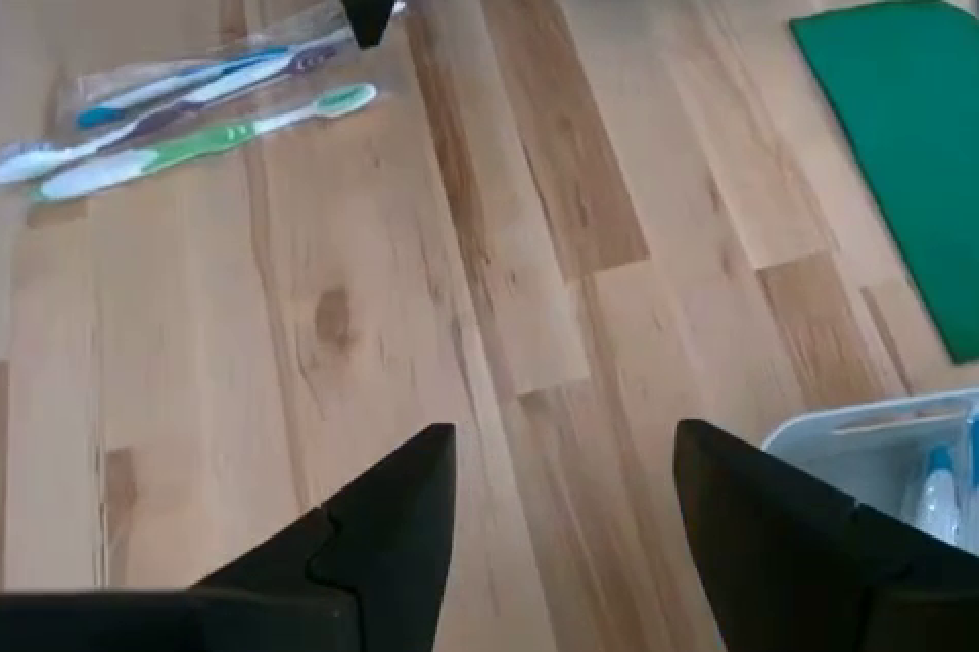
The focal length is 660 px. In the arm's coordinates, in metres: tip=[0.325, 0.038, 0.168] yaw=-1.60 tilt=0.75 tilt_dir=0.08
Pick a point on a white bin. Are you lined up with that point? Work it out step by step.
White bin: at (875, 467)
Going straight down, the gripper lands at: (581, 535)
Offset right in the image ≈ 0.121 m
Offset up in the image ≈ 0.027 m
Image right, in the arm's axes = (cos(yaw), sin(yaw)) = (cos(-1.60), sin(-1.60)) = (-0.029, -1.000)
Image up, in the arm's axes = (-sin(yaw), cos(yaw)) = (1.000, -0.029)
Move = offset right × image right + offset up × image up = 0.121 × (-0.029, -1.000) + 0.027 × (1.000, -0.029) = (0.023, -0.122) m
Goal = tip + move = (0.325, 0.038) + (0.023, -0.122) = (0.348, -0.084) m
Length of the move = √(0.023² + (-0.122)²) = 0.124 m
Lined up (within 0.02 m)? 0.124 ≥ 0.02, so no
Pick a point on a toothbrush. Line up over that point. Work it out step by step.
Toothbrush: at (107, 170)
Going straight down, the gripper lands at: (581, 535)
Offset right in the image ≈ -0.241 m
Offset up in the image ≈ 0.180 m
Image right, in the arm's axes = (cos(yaw), sin(yaw)) = (cos(-1.60), sin(-1.60)) = (-0.029, -1.000)
Image up, in the arm's axes = (-sin(yaw), cos(yaw)) = (1.000, -0.029)
Move = offset right × image right + offset up × image up = -0.241 × (-0.029, -1.000) + 0.180 × (1.000, -0.029) = (0.187, 0.236) m
Goal = tip + move = (0.325, 0.038) + (0.187, 0.236) = (0.512, 0.274) m
Length of the move = √(0.187² + 0.236²) = 0.301 m
Lined up before moving (within 0.02 m)? 0.301 ≥ 0.02, so no
